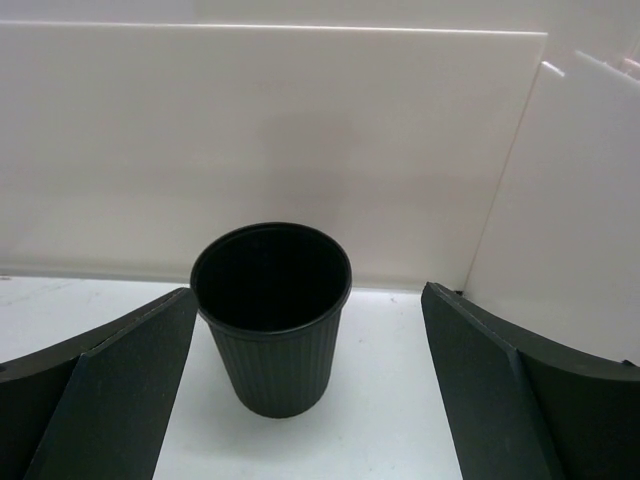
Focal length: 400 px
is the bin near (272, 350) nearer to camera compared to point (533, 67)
Yes

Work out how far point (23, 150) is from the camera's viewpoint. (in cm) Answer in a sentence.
The distance from the camera to point (23, 150) is 77.7 cm.

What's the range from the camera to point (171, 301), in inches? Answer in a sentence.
Seen from the camera, point (171, 301) lies at a depth of 5.0 in.

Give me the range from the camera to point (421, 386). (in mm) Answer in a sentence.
Point (421, 386) appears at a camera distance of 735 mm.

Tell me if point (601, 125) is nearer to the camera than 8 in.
No

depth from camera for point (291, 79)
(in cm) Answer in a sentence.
Measured from the camera, point (291, 79) is 65.7 cm away.

